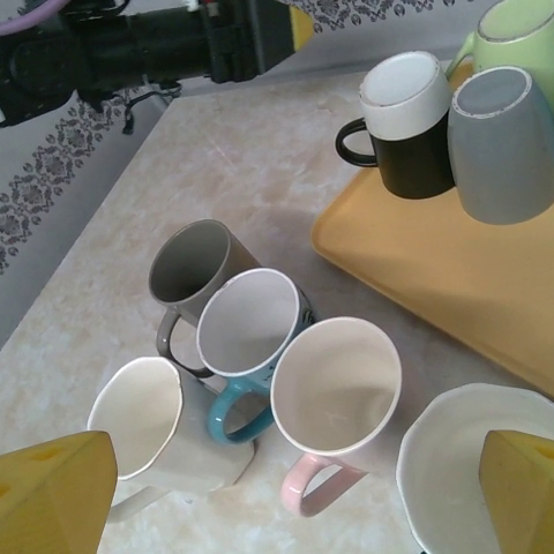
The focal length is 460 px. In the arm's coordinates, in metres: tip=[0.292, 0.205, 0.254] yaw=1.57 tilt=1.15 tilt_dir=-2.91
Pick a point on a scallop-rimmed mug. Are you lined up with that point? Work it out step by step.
Scallop-rimmed mug: pixel (441, 468)
Spot straight below the gripper: (449, 537)
Gap right in the image ≈ 0.001 m
Gap up in the image ≈ 0.030 m
Image right, in the arm's axes = (cos(yaw), sin(yaw)) = (cos(1.57), sin(1.57)) = (0.001, 1.000)
Image up, in the arm's axes = (-sin(yaw), cos(yaw)) = (-1.000, 0.001)
Move = gap right · image right + gap up · image up = 0.001 · (0.001, 1.000) + 0.030 · (-1.000, 0.001) = (-0.030, 0.001) m
Goal = tip + move = (0.292, 0.205) + (-0.030, 0.001) = (0.262, 0.206) m
Length of the move = √((-0.030)² + 0.001²) = 0.030 m
Lined up (within 0.02 m)? 0.030 ≥ 0.02, so no
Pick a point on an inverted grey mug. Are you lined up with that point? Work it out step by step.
Inverted grey mug: pixel (503, 144)
Spot straight below the gripper: (449, 537)
Gap right in the image ≈ 0.083 m
Gap up in the image ≈ 0.233 m
Image right, in the arm's axes = (cos(yaw), sin(yaw)) = (cos(1.57), sin(1.57)) = (0.001, 1.000)
Image up, in the arm's axes = (-sin(yaw), cos(yaw)) = (-1.000, 0.001)
Move = gap right · image right + gap up · image up = 0.083 · (0.001, 1.000) + 0.233 · (-1.000, 0.001) = (-0.233, 0.083) m
Goal = tip + move = (0.292, 0.205) + (-0.233, 0.083) = (0.059, 0.288) m
Length of the move = √((-0.233)² + 0.083²) = 0.247 m
Lined up (within 0.02 m)? 0.247 ≥ 0.02, so no
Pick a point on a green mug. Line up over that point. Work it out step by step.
Green mug: pixel (515, 40)
Spot straight below the gripper: (449, 537)
Gap right in the image ≈ 0.115 m
Gap up in the image ≈ 0.308 m
Image right, in the arm's axes = (cos(yaw), sin(yaw)) = (cos(1.57), sin(1.57)) = (0.001, 1.000)
Image up, in the arm's axes = (-sin(yaw), cos(yaw)) = (-1.000, 0.001)
Move = gap right · image right + gap up · image up = 0.115 · (0.001, 1.000) + 0.308 · (-1.000, 0.001) = (-0.308, 0.115) m
Goal = tip + move = (0.292, 0.205) + (-0.308, 0.115) = (-0.016, 0.320) m
Length of the move = √((-0.308)² + 0.115²) = 0.329 m
Lined up before the move (within 0.02 m)? 0.329 ≥ 0.02, so no
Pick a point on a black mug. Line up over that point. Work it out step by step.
Black mug: pixel (405, 127)
Spot straight below the gripper: (449, 537)
Gap right in the image ≈ 0.023 m (measured in the arm's xy plane; from this camera angle, the point appears left of the landing spot)
Gap up in the image ≈ 0.293 m
Image right, in the arm's axes = (cos(yaw), sin(yaw)) = (cos(1.57), sin(1.57)) = (0.001, 1.000)
Image up, in the arm's axes = (-sin(yaw), cos(yaw)) = (-1.000, 0.001)
Move = gap right · image right + gap up · image up = 0.023 · (0.001, 1.000) + 0.293 · (-1.000, 0.001) = (-0.293, 0.023) m
Goal = tip + move = (0.292, 0.205) + (-0.293, 0.023) = (-0.001, 0.228) m
Length of the move = √((-0.293)² + 0.023²) = 0.294 m
Lined up before the move (within 0.02 m)? 0.294 ≥ 0.02, so no
